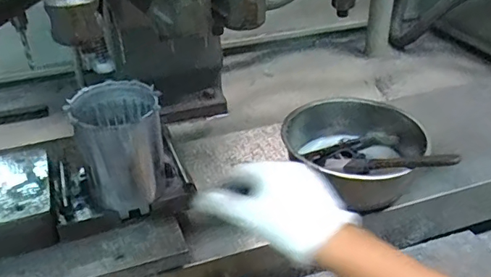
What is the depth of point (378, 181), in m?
0.634
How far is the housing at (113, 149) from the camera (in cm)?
54.8
